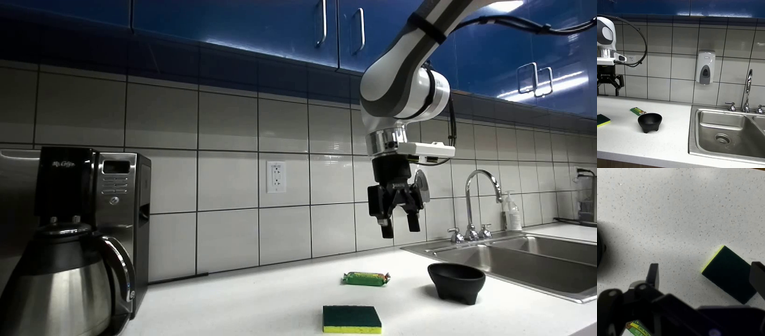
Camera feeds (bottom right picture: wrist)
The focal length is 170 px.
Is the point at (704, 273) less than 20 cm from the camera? no
